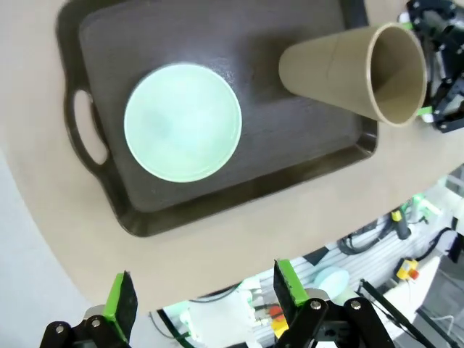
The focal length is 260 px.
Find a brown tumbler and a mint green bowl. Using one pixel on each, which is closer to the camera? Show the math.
Brown tumbler: pixel (349, 69), depth ≈ 17.6 cm
Mint green bowl: pixel (183, 122), depth ≈ 27.5 cm
Depths: 17.6 < 27.5
Closer: brown tumbler
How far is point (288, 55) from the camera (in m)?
0.276
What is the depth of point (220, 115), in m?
0.277
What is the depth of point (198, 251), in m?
0.373
